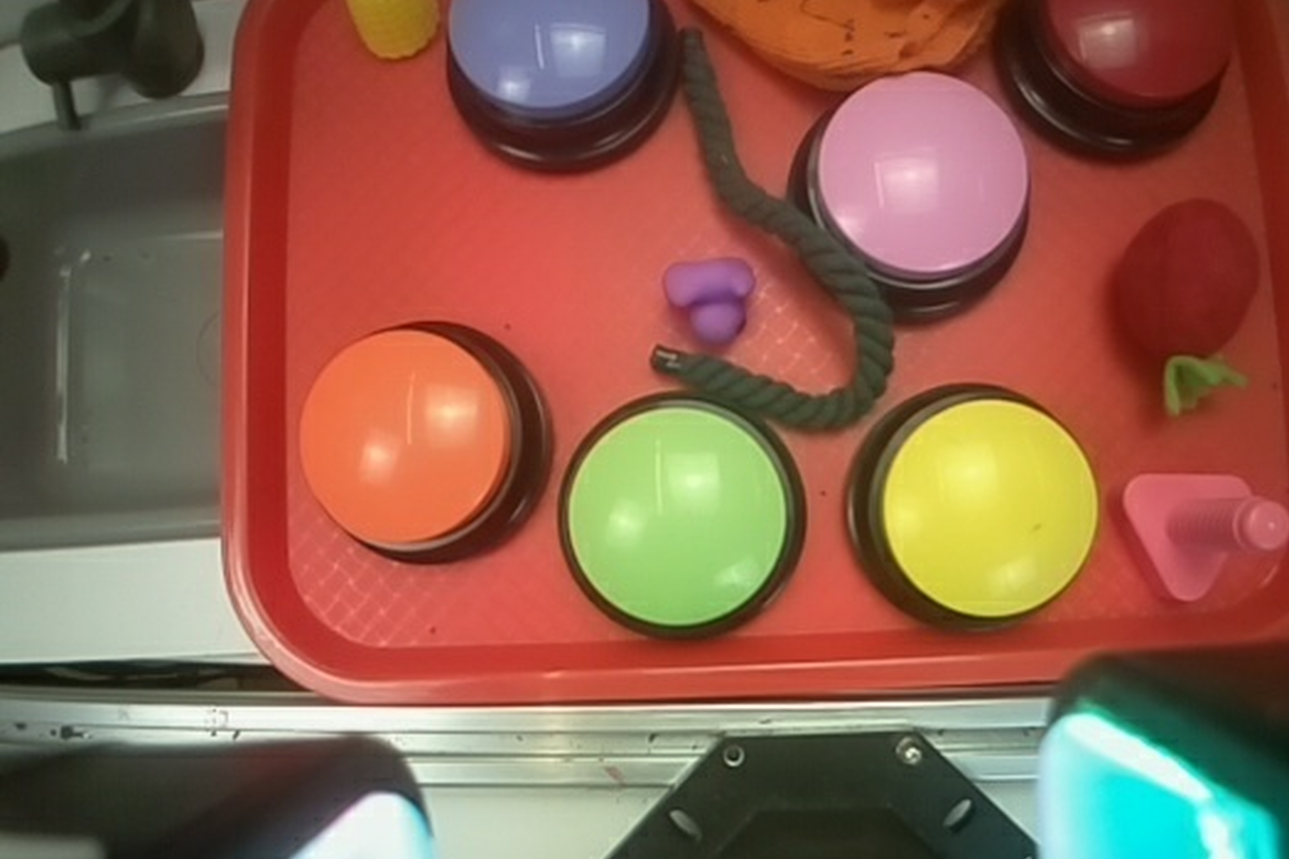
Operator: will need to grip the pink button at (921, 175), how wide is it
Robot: I'd put it at 2.8 inches.
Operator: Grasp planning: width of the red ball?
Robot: The red ball: about 2.1 inches.
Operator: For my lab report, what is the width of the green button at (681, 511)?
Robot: The green button at (681, 511): about 3.2 inches.
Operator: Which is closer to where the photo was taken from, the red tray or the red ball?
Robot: That's the red ball.
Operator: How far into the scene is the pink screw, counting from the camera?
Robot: 10.8 inches or so.
